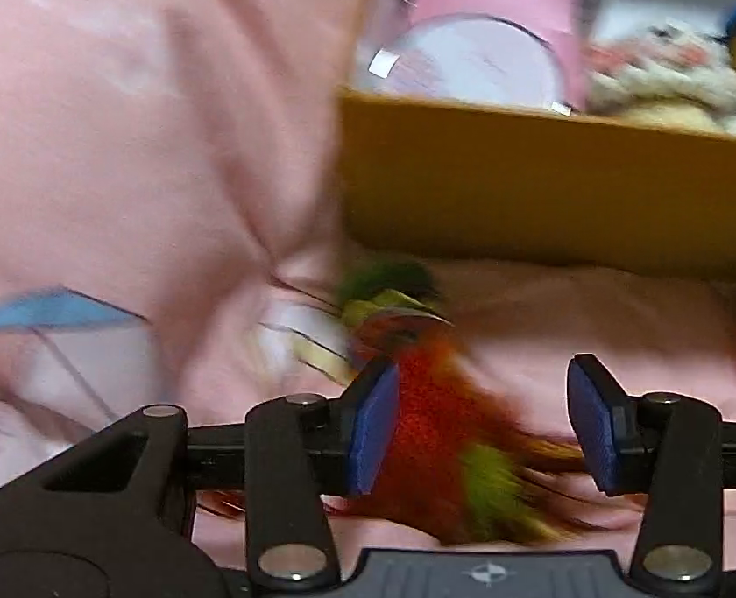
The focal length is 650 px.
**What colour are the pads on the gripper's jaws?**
The pads are blue.

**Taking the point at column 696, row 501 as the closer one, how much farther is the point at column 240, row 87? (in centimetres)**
15

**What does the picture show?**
A black two-jawed gripper is held over a blurry red and green toy that looks like a parrot, on pink fabric beside an open box of items.

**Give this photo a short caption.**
Gripper over a colourful toy

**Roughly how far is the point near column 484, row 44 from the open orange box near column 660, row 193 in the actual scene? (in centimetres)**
9

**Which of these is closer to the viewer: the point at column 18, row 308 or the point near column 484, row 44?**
point at column 18, row 308

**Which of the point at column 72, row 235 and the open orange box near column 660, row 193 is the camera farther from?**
open orange box near column 660, row 193

